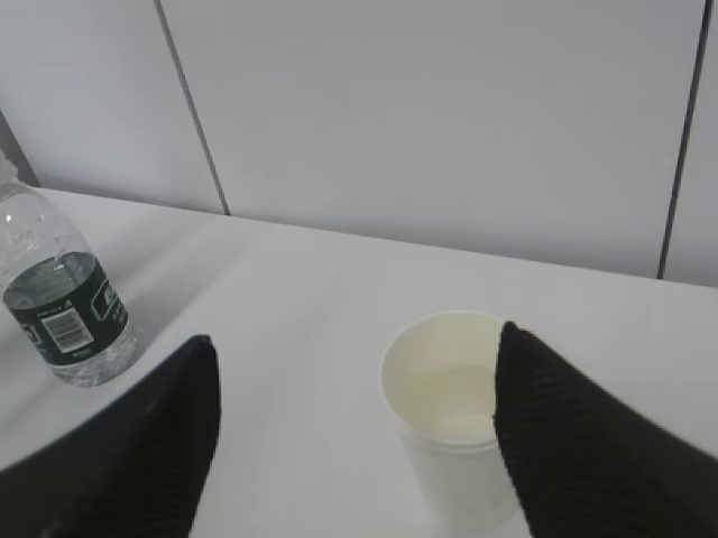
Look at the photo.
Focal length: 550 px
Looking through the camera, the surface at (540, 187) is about 413 millimeters away.
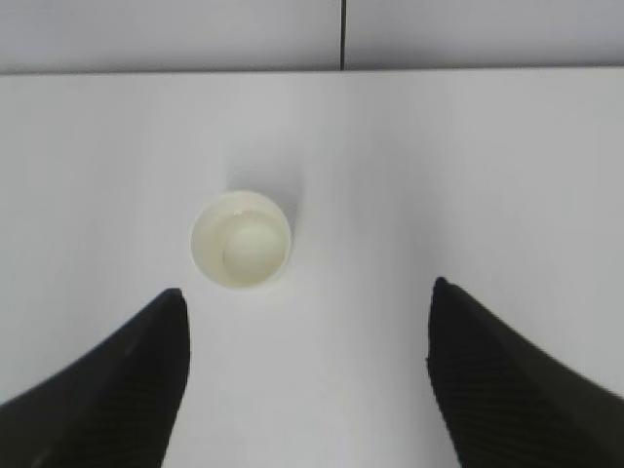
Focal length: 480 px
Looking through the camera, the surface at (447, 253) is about 425 millimeters away.
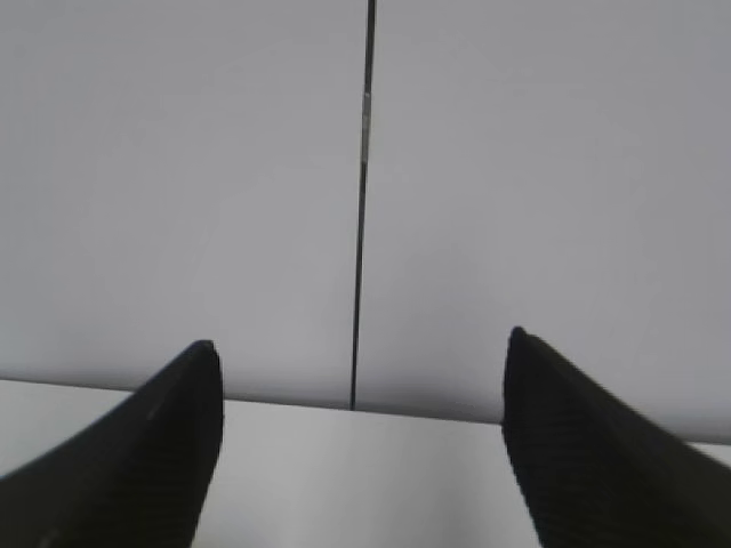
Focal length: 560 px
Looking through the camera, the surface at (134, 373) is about 488 millimeters away.
